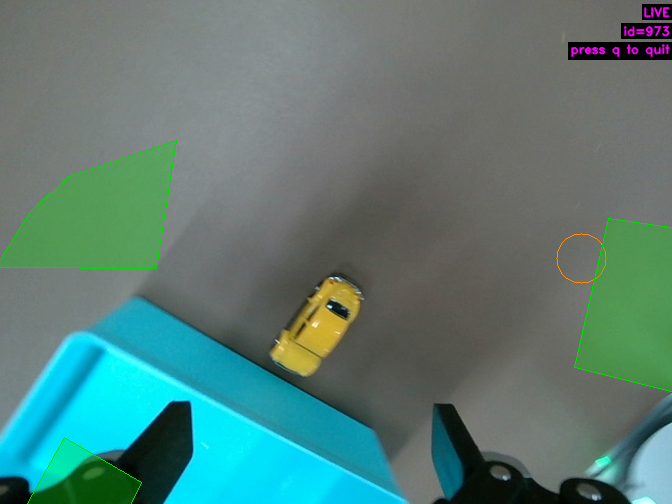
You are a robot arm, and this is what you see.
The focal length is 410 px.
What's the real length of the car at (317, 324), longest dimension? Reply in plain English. Probably 106 mm.
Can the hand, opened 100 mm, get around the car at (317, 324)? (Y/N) Y
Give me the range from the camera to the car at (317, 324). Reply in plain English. Maybe 379 mm.
